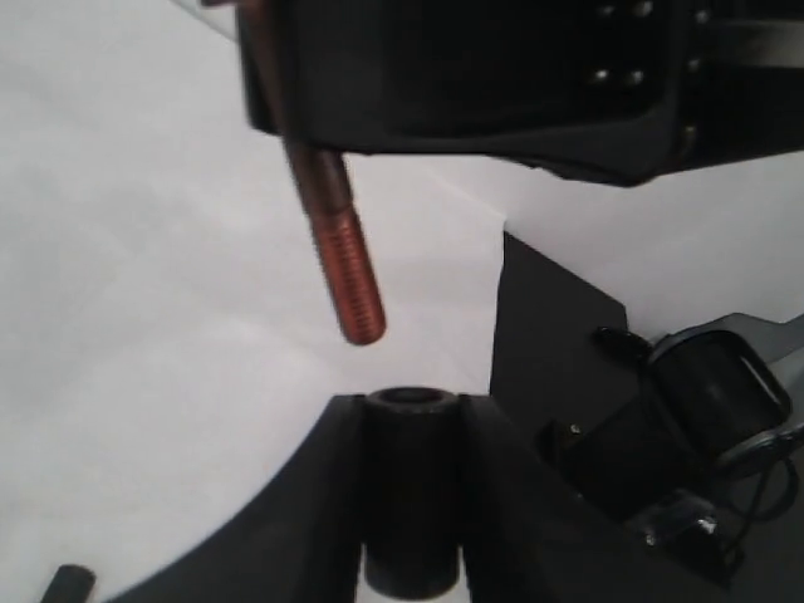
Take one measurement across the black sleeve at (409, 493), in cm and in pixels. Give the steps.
True size: about 1.6 cm
Opposite edges: (366, 493), (460, 494)
Size in pixels = sqrt((460 - 366)^2 + (494 - 493)^2) = 94 px
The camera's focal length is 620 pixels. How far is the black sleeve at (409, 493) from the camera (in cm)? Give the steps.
Depth = focal length * true size / size in pixels = 620 * 1.6 / 94 = 10.6 cm
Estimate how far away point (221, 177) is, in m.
0.539
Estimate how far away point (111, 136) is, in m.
0.504
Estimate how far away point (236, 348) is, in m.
0.422
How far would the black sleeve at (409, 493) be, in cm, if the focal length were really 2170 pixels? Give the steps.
Depth = focal length * true size / size in pixels = 2170 * 1.6 / 94 = 36.9 cm
